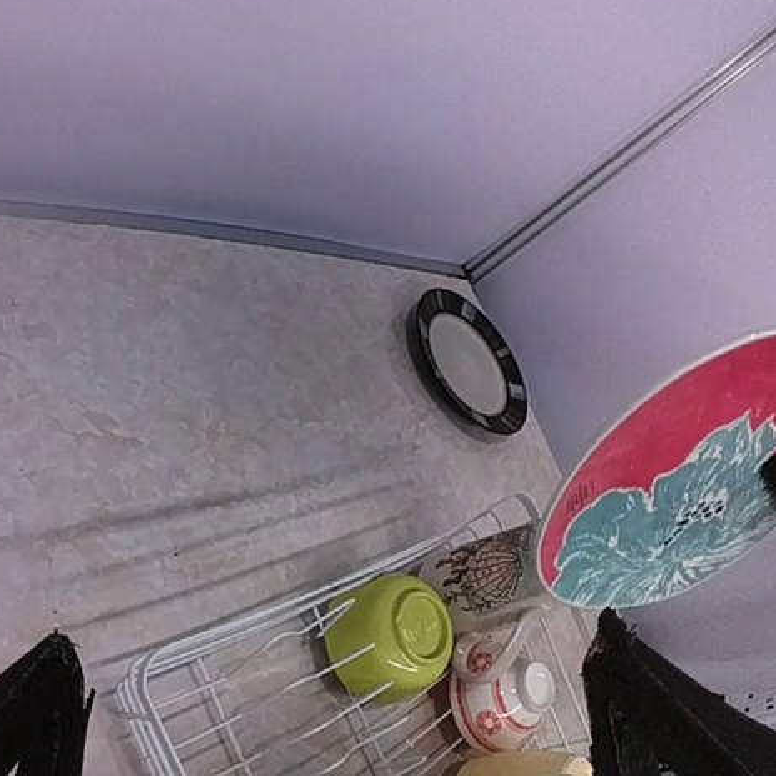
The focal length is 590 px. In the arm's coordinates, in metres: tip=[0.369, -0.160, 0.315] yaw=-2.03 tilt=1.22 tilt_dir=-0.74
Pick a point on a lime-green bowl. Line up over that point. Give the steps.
Lime-green bowl: at (399, 616)
Going straight down, the gripper lands at: (28, 714)
Gap right in the image: about 0.237 m
Gap up in the image: about 0.096 m
Image right, in the arm's axes = (cos(yaw), sin(yaw)) = (cos(-2.03), sin(-2.03)) = (-0.443, -0.896)
Image up, in the arm's axes = (-sin(yaw), cos(yaw)) = (0.896, -0.443)
Move = gap right * image right + gap up * image up = 0.237 * (-0.443, -0.896) + 0.096 * (0.896, -0.443) = (-0.019, -0.255) m
Goal = tip + move = (0.369, -0.160) + (-0.019, -0.255) = (0.350, -0.415) m
Distance to move = sqrt((-0.019)^2 + (-0.255)^2) = 0.256 m
Already lined up (within 0.02 m)? 0.256 >= 0.02, so no
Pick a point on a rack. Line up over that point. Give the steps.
Rack: at (241, 700)
Going straight down, the gripper lands at: (28, 714)
Gap right in the image: about 0.149 m
Gap up in the image: about 0.035 m
Image right, in the arm's axes = (cos(yaw), sin(yaw)) = (cos(-2.03), sin(-2.03)) = (-0.443, -0.896)
Image up, in the arm's axes = (-sin(yaw), cos(yaw)) = (0.896, -0.443)
Move = gap right * image right + gap up * image up = 0.149 * (-0.443, -0.896) + 0.035 * (0.896, -0.443) = (-0.035, -0.149) m
Goal = tip + move = (0.369, -0.160) + (-0.035, -0.149) = (0.334, -0.309) m
Distance to move = sqrt((-0.035)^2 + (-0.149)^2) = 0.153 m
Already lined up (within 0.02 m)? 0.153 >= 0.02, so no
